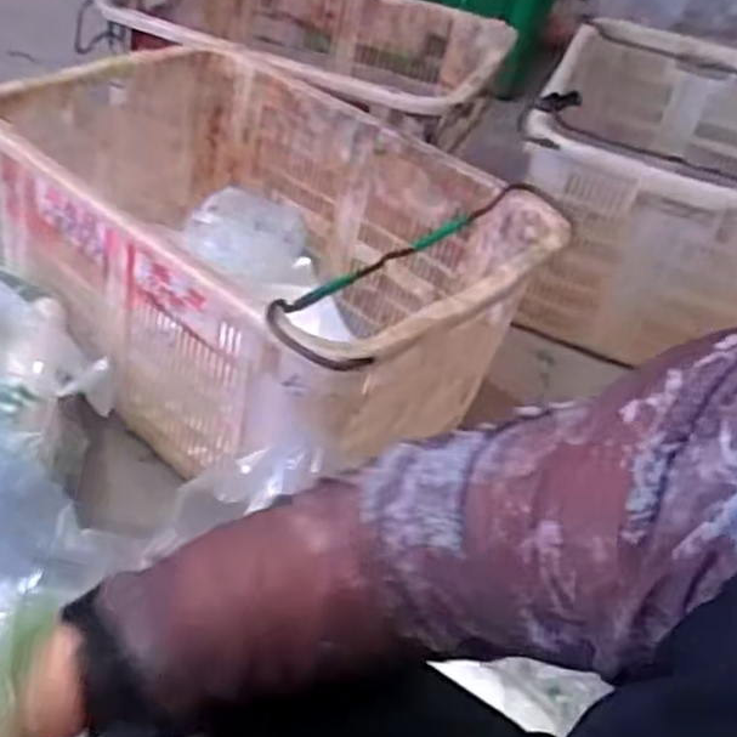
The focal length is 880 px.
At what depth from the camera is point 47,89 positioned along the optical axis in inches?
44.17

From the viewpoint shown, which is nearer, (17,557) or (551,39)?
(17,557)

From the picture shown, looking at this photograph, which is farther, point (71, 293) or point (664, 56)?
point (664, 56)

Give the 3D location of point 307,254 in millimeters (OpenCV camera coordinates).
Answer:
(-95, -176, 1350)

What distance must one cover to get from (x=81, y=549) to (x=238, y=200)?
59.5cm

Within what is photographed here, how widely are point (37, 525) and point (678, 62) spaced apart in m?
1.403

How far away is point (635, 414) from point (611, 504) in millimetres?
32

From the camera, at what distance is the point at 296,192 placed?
53.76 inches

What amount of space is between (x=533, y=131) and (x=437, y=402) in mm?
445

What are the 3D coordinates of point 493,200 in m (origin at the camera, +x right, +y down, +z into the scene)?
(0.152, -0.209, 1.121)

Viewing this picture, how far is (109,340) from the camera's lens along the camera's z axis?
1.057m

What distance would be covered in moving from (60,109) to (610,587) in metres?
1.071

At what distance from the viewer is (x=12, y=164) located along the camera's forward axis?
3.271 feet

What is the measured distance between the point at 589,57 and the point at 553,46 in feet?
2.260

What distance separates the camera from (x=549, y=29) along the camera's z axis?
2211 mm

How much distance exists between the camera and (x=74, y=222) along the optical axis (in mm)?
1002

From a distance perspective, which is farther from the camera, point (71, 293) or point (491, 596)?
point (71, 293)

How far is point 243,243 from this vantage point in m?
1.318

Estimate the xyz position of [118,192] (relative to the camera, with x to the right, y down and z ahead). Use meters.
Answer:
(-0.407, -0.288, 1.386)

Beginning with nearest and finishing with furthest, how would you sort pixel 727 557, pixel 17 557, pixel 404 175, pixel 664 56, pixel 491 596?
pixel 727 557 < pixel 491 596 < pixel 17 557 < pixel 404 175 < pixel 664 56

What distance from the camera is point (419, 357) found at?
0.970m

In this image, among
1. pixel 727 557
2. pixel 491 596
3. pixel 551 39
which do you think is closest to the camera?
pixel 727 557

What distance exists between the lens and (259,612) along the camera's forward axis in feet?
1.352
